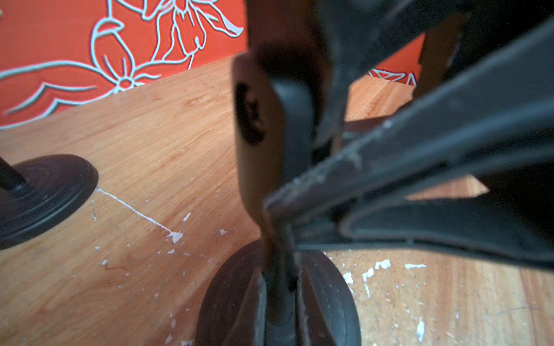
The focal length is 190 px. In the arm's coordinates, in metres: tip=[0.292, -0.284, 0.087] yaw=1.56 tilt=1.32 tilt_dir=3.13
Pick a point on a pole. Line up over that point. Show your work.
Pole: at (280, 299)
Spot straight below the gripper: (279, 320)
Offset right in the picture ≈ 0.000 m
Offset up in the picture ≈ -0.014 m (measured parallel to the ground, though from here the point appears above the landing spot)
Picture right, in the arm's axes = (cos(yaw), sin(yaw)) = (cos(1.56), sin(1.56)) = (0.011, 1.000)
Picture up, in the arm's axes = (-sin(yaw), cos(yaw)) = (-1.000, 0.011)
Move = offset right × picture right + offset up × picture up = 0.000 × (0.011, 1.000) + (-0.014) × (-1.000, 0.011) = (0.014, 0.000) m
Goal = tip + move = (0.292, -0.284) + (0.014, 0.000) = (0.306, -0.284) m
Length of the move = √(0.014² + 0.000²) = 0.014 m
Already lined up (within 0.02 m)? 0.014 < 0.02, so yes
